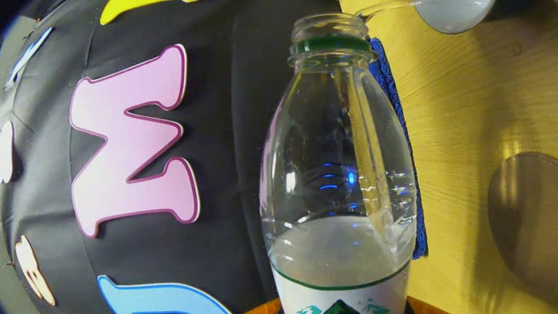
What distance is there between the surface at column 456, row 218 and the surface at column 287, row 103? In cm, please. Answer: About 23.4 cm
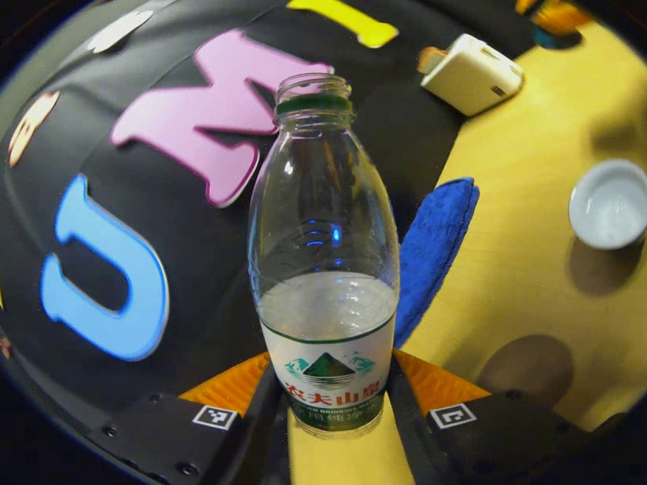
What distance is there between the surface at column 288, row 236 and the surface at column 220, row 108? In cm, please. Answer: About 39.9 cm
